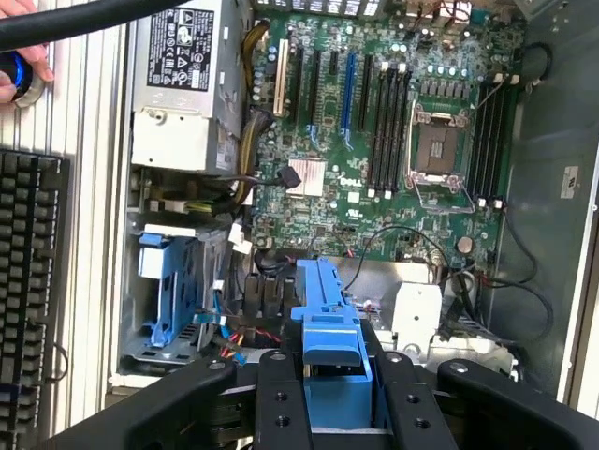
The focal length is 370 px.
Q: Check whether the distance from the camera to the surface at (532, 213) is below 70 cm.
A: yes
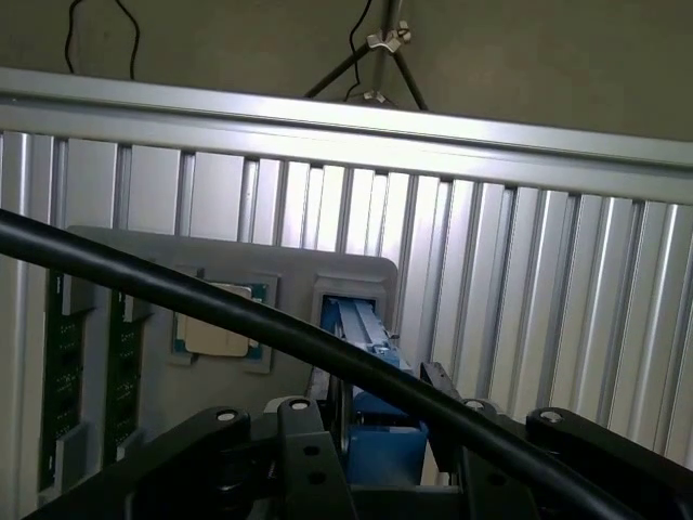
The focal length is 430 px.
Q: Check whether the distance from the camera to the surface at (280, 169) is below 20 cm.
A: no
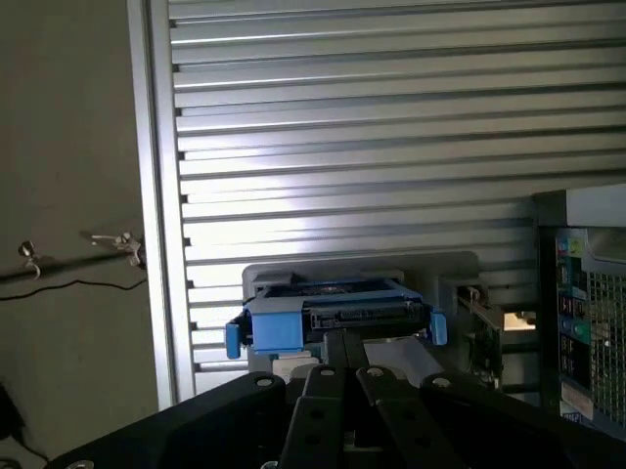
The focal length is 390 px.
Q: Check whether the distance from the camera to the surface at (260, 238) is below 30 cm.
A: no
